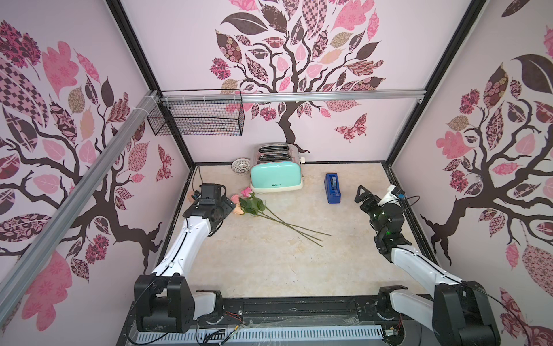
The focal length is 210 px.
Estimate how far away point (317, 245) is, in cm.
91.3
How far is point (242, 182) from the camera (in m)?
1.148
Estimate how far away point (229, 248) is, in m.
0.915
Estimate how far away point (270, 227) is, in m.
0.970
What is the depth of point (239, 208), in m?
0.988
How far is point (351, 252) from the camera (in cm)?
90.2
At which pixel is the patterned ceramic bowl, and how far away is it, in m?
(240, 165), 1.190 m
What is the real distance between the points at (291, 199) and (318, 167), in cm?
27.4
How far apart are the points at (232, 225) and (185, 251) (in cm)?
51.1
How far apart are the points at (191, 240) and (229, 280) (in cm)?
42.2
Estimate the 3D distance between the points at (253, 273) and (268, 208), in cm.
31.1
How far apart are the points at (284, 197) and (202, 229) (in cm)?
58.7
